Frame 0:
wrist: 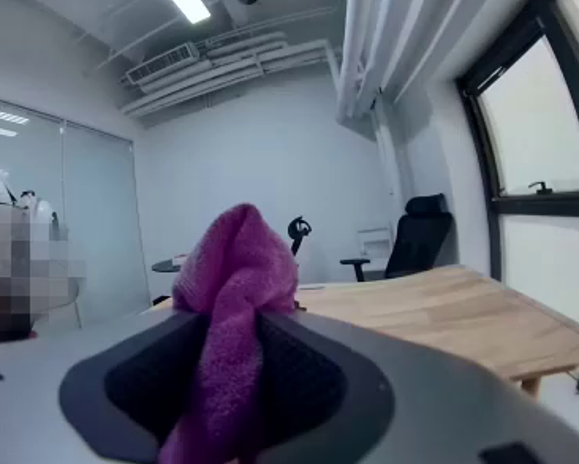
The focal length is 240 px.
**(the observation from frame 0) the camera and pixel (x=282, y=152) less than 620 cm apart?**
yep

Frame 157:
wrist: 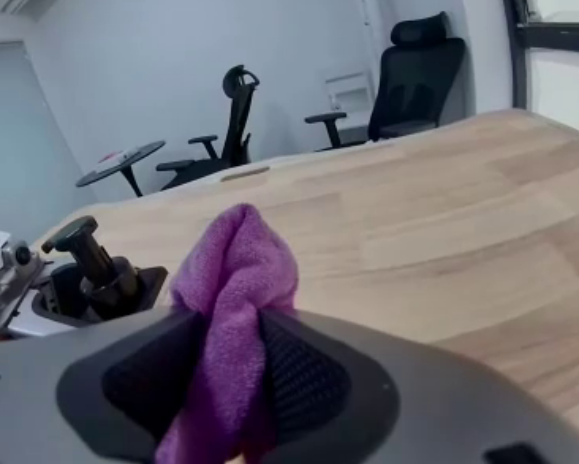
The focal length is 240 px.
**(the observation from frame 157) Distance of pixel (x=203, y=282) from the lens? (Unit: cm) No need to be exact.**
~10 cm

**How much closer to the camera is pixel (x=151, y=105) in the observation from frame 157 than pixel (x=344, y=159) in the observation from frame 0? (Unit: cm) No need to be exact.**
88 cm

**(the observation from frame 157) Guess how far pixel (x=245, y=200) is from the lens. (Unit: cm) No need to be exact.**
~41 cm

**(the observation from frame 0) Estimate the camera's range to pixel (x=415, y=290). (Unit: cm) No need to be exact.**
~88 cm

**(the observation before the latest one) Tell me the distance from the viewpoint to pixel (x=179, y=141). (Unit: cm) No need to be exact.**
~274 cm

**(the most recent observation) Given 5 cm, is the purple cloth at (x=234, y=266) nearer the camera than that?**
nope

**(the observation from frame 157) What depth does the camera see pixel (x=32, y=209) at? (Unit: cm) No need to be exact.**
~138 cm

